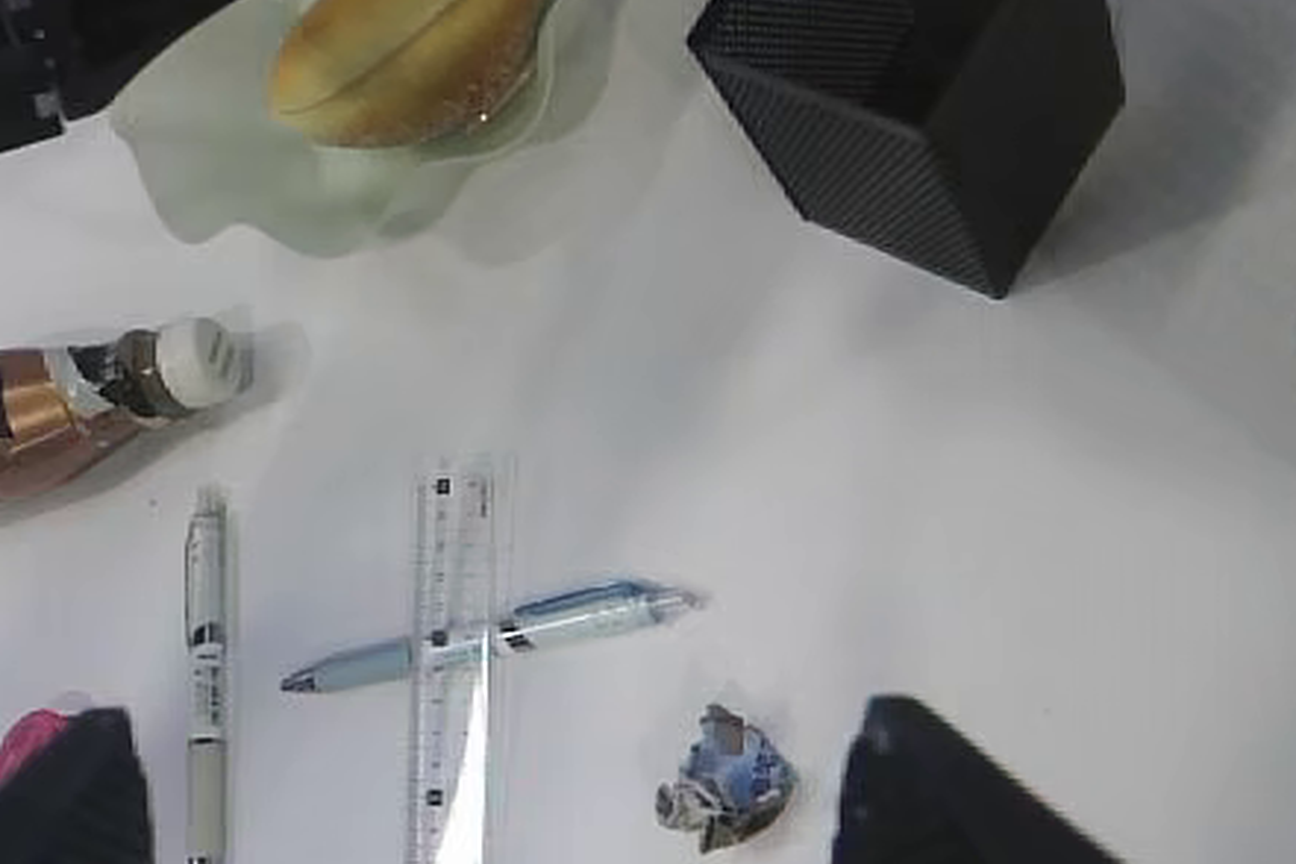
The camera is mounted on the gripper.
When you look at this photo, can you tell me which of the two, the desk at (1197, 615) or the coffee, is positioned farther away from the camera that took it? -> the coffee
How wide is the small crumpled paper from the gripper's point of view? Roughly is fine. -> ~31 mm
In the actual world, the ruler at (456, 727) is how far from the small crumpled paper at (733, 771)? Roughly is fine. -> ~97 mm
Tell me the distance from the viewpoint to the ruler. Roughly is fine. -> ~465 mm
